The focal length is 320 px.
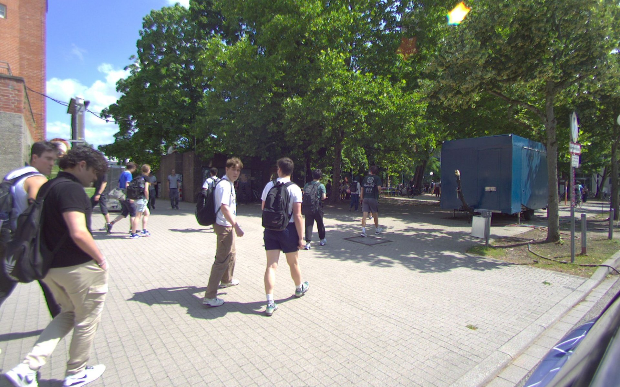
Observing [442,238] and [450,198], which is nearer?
[442,238]

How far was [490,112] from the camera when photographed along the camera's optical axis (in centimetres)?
1485

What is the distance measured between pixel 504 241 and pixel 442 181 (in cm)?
463

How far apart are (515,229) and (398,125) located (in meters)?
5.53

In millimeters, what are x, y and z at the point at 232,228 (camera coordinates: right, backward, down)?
(-975, -4292, 505)

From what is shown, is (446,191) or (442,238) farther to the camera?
(446,191)

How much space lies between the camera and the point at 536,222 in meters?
11.8

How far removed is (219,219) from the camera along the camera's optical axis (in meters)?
3.94

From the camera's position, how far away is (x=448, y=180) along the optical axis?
40.5 ft

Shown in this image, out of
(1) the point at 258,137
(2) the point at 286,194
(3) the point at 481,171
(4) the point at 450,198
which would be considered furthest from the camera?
(1) the point at 258,137

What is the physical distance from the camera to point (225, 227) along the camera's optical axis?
3927 mm

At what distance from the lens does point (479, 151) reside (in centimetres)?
1147

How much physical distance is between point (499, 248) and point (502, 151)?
485cm

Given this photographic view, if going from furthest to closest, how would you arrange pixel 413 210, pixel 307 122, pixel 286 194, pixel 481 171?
1. pixel 413 210
2. pixel 307 122
3. pixel 481 171
4. pixel 286 194

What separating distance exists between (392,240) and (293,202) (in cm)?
498

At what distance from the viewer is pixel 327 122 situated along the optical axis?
1303 cm

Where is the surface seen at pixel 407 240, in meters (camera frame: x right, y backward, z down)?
(2.60, -8.21, 1.24)

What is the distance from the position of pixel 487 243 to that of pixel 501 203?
434 cm

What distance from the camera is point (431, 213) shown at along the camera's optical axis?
1424 centimetres

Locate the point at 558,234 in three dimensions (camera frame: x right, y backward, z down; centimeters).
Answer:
(708, -900, 121)

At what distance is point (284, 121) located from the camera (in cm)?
1330

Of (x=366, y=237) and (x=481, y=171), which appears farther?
(x=481, y=171)

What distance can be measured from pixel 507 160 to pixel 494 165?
0.44 meters
